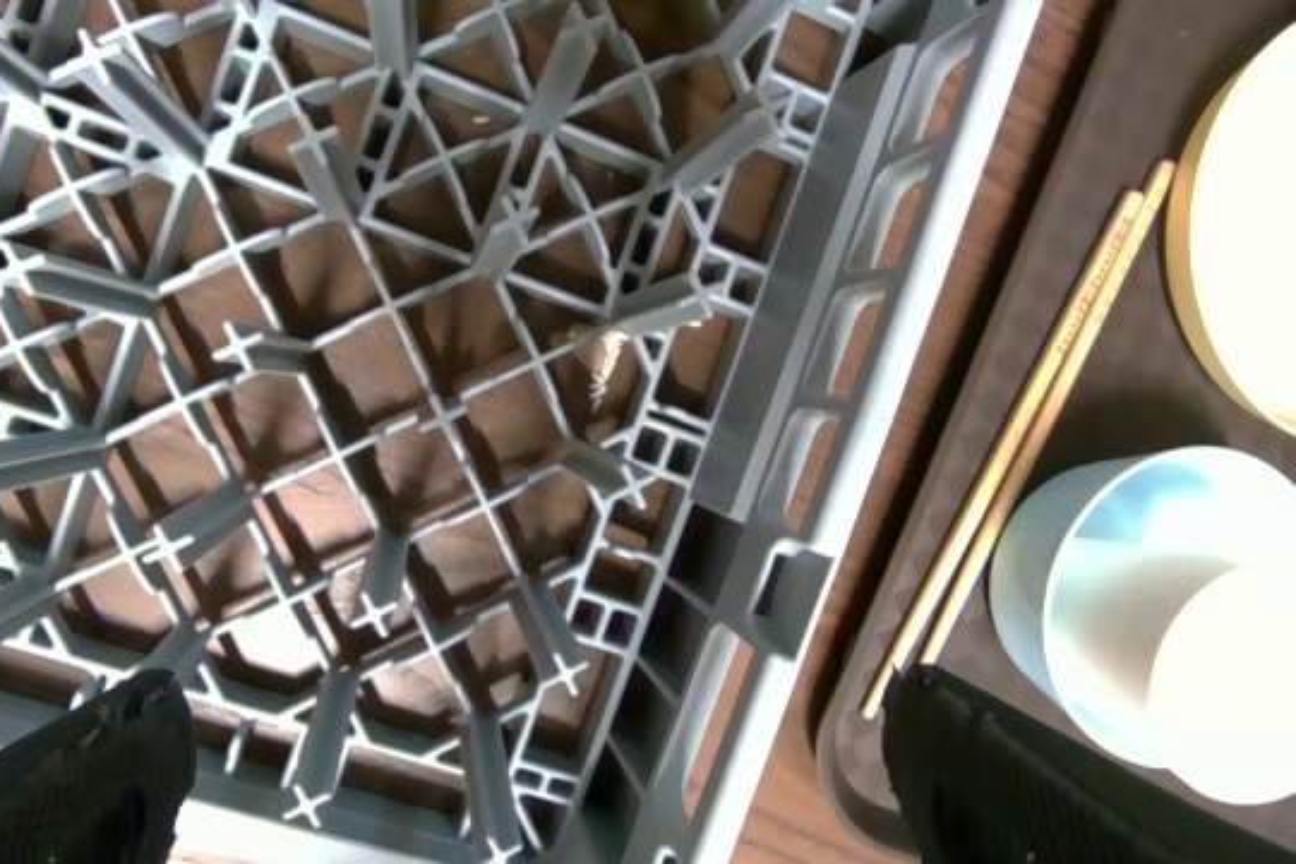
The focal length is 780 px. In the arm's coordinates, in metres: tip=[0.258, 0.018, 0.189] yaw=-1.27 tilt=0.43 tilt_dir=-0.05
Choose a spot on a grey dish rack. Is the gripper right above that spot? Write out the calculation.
Grey dish rack: pixel (361, 361)
Spot straight below the gripper: (447, 496)
Gap right in the picture ≈ -0.033 m
Gap up in the picture ≈ 0.050 m
Picture right, in the arm's axes = (cos(yaw), sin(yaw)) = (cos(-1.27), sin(-1.27)) = (0.296, -0.955)
Picture up, in the arm's axes = (-sin(yaw), cos(yaw)) = (0.955, 0.296)
Move = gap right · picture right + gap up · picture up = -0.033 · (0.296, -0.955) + 0.050 · (0.955, 0.296) = (0.038, 0.046) m
Target = tip + move = (0.258, 0.018) + (0.038, 0.046) = (0.296, 0.064) m
Distance to move = √(0.038² + 0.046²) = 0.060 m
Lined up (within 0.02 m)? 0.060 ≥ 0.02, so no
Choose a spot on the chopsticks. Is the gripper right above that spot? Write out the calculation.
Chopsticks: pixel (1021, 457)
Spot straight below the gripper: (447, 496)
Gap right in the picture ≈ 0.235 m
Gap up in the picture ≈ 0.014 m
Picture right, in the arm's axes = (cos(yaw), sin(yaw)) = (cos(-1.27), sin(-1.27)) = (0.296, -0.955)
Picture up, in the arm's axes = (-sin(yaw), cos(yaw)) = (0.955, 0.296)
Move = gap right · picture right + gap up · picture up = 0.235 · (0.296, -0.955) + 0.014 · (0.955, 0.296) = (0.083, -0.220) m
Target = tip + move = (0.258, 0.018) + (0.083, -0.220) = (0.341, -0.202) m
Distance to move = √(0.083² + (-0.220)²) = 0.235 m
Lined up (within 0.02 m)? 0.235 ≥ 0.02, so no
